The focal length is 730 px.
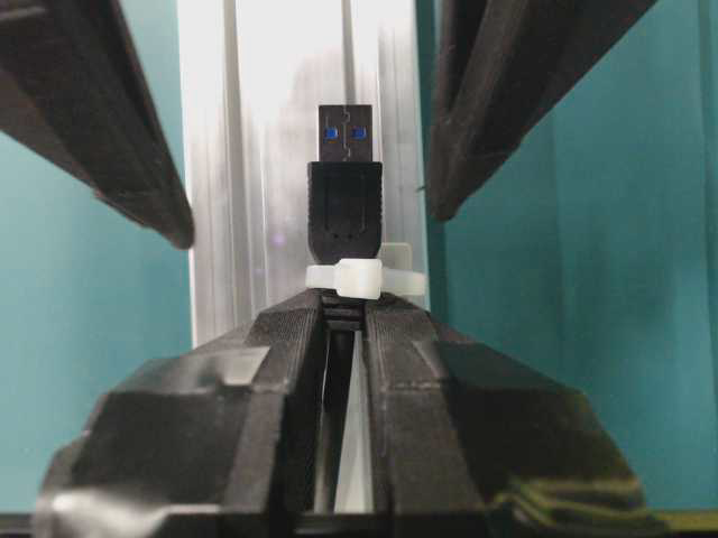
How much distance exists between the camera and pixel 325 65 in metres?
0.199

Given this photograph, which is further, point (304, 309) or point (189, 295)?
point (189, 295)

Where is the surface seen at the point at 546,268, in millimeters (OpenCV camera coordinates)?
(57, -3, 217)

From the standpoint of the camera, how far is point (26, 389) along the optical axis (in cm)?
20.5

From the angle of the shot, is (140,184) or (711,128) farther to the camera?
(711,128)

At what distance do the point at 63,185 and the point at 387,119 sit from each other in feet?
0.306

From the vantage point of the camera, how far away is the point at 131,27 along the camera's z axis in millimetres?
208

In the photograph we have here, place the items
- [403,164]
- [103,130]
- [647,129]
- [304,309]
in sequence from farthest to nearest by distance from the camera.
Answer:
1. [647,129]
2. [403,164]
3. [304,309]
4. [103,130]

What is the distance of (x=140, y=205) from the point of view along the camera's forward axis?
0.132m

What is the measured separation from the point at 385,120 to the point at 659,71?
0.089m

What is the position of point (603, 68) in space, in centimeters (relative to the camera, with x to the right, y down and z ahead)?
(7.5, -6.3, 21.9)

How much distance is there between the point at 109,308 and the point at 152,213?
0.269 ft

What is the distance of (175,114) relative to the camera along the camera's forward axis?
0.686 ft

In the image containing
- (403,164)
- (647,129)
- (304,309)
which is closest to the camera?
(304,309)

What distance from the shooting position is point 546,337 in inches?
8.52

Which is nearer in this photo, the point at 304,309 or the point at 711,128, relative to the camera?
the point at 304,309

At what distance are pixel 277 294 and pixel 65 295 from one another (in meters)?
0.062

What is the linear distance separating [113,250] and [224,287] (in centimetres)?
3.8

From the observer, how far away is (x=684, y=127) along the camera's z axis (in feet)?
0.723

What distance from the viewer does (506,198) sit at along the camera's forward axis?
21.6 centimetres

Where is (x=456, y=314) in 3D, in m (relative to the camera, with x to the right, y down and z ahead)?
(0.030, 0.010, 0.215)

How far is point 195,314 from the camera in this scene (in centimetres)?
19.1

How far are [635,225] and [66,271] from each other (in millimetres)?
167
